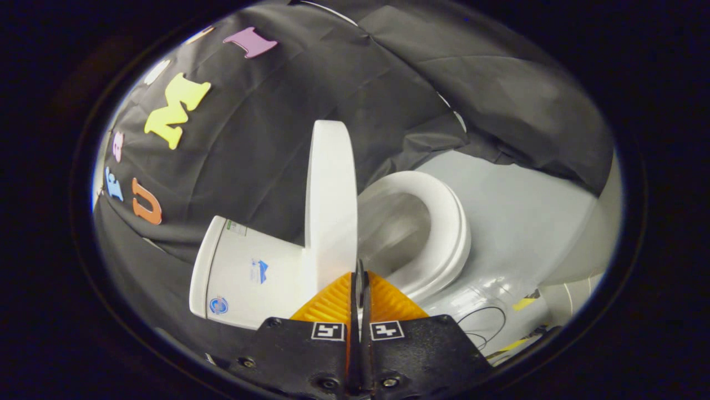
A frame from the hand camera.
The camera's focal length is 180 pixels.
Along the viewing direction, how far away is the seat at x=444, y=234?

The depth is 312 mm.

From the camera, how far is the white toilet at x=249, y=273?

Close to 373 mm.

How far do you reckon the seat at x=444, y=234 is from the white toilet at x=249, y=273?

Straight line: 482 mm.

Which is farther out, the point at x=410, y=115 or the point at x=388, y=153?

The point at x=388, y=153 is the farther one.

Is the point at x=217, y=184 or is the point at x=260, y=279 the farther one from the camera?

It would be the point at x=217, y=184.

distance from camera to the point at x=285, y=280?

Estimated at 440 mm.

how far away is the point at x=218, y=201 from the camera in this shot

It's about 790 mm away.

